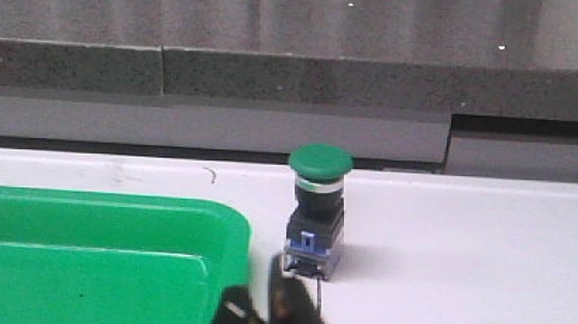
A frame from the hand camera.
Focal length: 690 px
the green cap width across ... 4 centimetres.
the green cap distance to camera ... 40 centimetres.
